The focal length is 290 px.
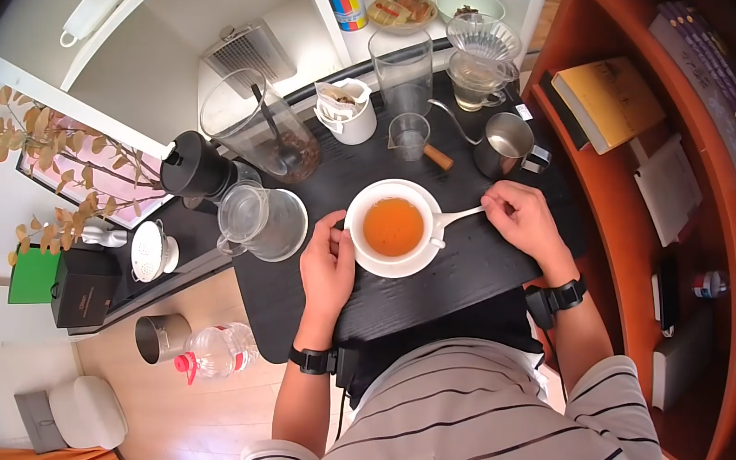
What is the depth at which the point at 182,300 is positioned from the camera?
1.312 meters

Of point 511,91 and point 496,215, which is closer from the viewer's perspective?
point 496,215

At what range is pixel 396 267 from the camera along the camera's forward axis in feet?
1.332

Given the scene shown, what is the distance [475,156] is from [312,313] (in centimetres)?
33.9

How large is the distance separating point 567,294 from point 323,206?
402mm

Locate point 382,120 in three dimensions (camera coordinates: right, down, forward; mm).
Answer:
(24, -189, 465)

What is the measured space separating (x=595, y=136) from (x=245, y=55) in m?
0.642

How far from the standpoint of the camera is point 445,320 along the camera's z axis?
518 millimetres

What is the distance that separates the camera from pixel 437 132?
44.8cm

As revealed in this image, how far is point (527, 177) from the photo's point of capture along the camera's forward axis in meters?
0.638

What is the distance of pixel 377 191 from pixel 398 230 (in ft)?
0.206

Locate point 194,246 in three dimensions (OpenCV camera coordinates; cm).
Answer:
(-66.8, 5.4, 95.2)

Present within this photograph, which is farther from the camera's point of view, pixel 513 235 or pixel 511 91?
pixel 511 91

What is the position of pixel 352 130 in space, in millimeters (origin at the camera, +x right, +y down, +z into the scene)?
(-26, -166, 455)

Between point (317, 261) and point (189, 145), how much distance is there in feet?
0.790

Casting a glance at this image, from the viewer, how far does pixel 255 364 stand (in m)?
1.080

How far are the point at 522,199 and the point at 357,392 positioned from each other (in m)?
0.469

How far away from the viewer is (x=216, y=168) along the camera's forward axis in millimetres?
367

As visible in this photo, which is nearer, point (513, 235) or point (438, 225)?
point (513, 235)

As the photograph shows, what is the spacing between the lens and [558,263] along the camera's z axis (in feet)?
1.083

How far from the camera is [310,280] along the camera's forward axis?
38.0 centimetres
